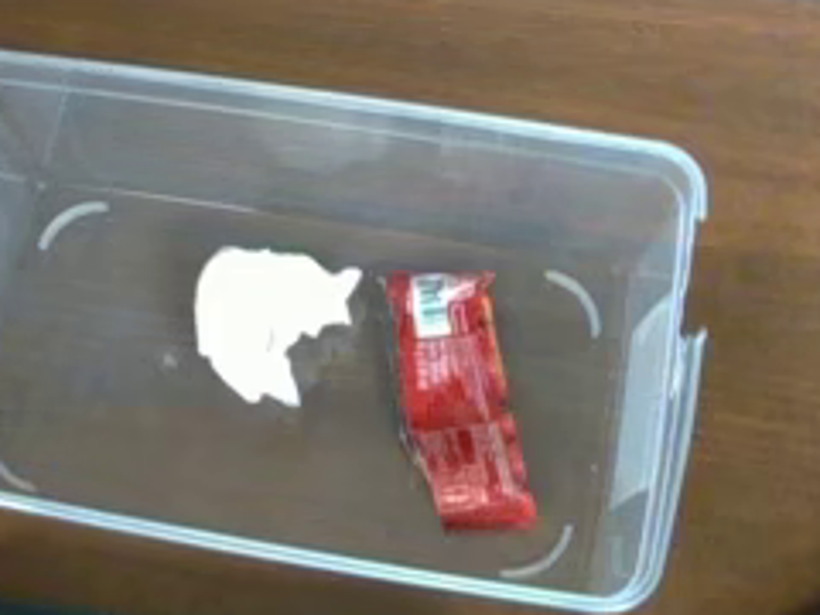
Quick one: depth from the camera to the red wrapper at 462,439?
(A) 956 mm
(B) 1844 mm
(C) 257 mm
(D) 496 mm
D
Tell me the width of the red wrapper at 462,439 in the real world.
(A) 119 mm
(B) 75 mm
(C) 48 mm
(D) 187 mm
C
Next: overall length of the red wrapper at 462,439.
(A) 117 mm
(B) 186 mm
A
